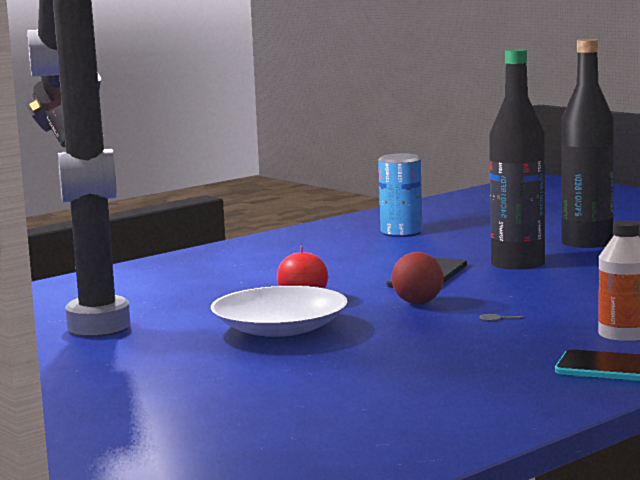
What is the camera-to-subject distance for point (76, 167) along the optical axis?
1.683 metres

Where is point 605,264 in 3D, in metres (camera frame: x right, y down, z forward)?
(0.328, 0.028, 1.615)

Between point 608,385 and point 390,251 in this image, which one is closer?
point 608,385

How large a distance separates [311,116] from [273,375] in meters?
5.335

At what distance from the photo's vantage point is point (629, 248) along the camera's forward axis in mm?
1606

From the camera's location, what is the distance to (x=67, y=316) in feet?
5.689

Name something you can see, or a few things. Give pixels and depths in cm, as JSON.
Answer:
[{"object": "bowl", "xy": [279, 309], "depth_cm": 178.1}]

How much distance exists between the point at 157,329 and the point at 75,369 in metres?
0.168

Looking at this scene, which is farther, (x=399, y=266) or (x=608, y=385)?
(x=399, y=266)

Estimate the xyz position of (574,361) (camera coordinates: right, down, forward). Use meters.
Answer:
(0.276, 0.132, 1.527)

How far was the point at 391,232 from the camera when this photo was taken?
2190 mm

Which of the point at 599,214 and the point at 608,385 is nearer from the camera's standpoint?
the point at 608,385

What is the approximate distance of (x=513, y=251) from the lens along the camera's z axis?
195.7 centimetres

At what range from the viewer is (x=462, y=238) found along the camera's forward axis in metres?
2.164

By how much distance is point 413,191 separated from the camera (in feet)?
7.140

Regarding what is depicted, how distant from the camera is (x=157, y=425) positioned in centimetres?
140.8

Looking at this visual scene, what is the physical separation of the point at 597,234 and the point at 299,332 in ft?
1.952

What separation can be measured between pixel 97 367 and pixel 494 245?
0.638m
